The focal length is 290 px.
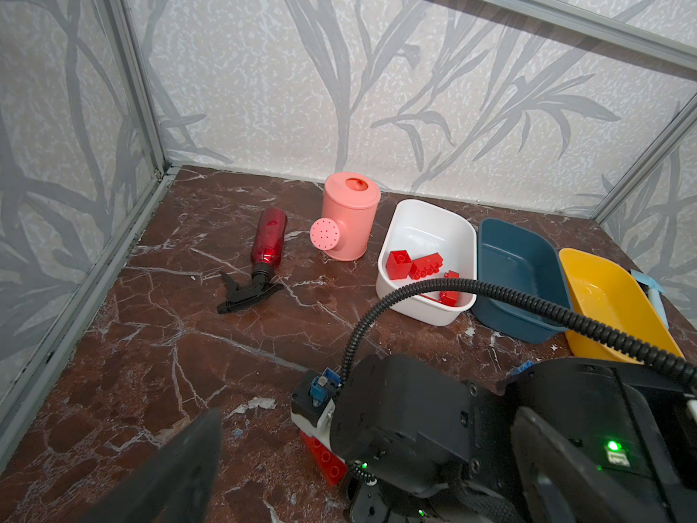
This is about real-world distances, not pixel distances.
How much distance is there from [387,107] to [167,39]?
16.40 inches

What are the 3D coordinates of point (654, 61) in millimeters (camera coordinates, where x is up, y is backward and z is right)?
(407, -593, 665)

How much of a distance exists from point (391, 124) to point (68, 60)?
0.538 metres

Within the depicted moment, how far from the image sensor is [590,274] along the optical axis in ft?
1.977

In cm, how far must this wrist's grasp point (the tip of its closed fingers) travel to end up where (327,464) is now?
27.2

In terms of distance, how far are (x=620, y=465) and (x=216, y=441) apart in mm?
156

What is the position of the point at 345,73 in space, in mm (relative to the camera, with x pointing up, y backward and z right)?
(350, -584, -4)

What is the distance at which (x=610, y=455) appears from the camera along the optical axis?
0.117 m

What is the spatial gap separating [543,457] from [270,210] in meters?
0.507

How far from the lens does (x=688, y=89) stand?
2.080 feet

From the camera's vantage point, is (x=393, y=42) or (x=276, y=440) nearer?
(x=276, y=440)

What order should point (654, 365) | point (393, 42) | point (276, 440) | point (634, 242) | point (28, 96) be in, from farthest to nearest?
point (634, 242) → point (393, 42) → point (28, 96) → point (276, 440) → point (654, 365)

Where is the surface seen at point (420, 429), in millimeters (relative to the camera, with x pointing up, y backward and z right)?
(-76, -140, 35)

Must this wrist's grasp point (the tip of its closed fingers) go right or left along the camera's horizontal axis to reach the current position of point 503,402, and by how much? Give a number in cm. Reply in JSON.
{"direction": "right", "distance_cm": 9.0}

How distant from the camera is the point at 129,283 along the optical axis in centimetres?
43.9

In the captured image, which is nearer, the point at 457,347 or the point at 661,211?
the point at 457,347

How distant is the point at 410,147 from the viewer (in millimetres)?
695

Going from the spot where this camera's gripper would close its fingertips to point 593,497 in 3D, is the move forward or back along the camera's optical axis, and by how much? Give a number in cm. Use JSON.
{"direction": "back", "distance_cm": 3.6}

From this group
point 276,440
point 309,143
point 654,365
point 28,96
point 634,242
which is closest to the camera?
point 654,365

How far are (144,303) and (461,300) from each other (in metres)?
0.471

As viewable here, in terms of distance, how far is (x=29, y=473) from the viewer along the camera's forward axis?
29.4 centimetres

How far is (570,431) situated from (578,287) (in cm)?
61.8

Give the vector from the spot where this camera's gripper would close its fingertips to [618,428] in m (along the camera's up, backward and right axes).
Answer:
(-0.019, -0.029, 0.115)

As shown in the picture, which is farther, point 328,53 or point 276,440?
point 328,53

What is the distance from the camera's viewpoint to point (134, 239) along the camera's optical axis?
49.8 centimetres

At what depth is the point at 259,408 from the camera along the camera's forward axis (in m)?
0.358

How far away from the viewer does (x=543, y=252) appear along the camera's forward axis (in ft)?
1.925
